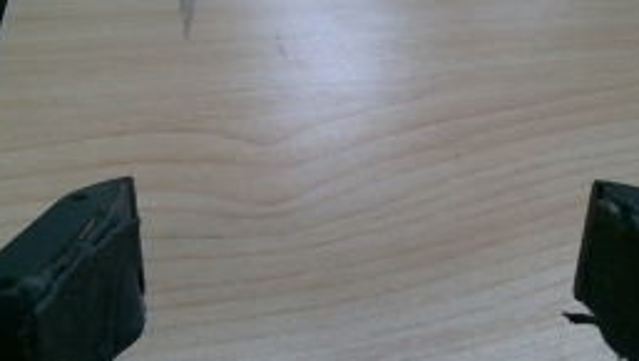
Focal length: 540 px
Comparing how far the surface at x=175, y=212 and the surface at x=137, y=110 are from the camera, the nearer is the surface at x=175, y=212.
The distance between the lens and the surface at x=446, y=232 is 151 mm.
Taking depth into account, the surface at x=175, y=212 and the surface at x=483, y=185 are 91 mm apart.
